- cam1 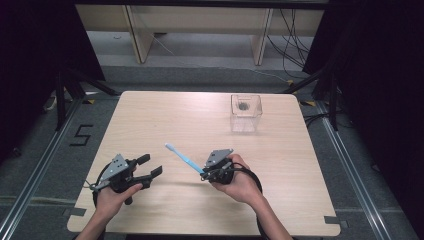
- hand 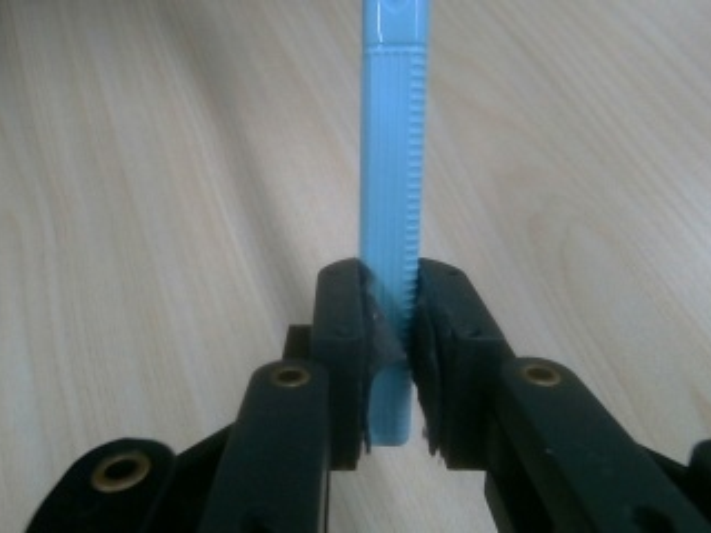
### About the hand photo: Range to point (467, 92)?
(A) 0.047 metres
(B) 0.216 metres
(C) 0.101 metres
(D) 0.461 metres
B

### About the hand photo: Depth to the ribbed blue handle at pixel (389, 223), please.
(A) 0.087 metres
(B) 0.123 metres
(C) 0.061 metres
A

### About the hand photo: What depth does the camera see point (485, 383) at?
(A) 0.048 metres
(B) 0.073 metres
B

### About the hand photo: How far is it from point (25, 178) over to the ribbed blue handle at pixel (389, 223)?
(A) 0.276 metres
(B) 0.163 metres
B

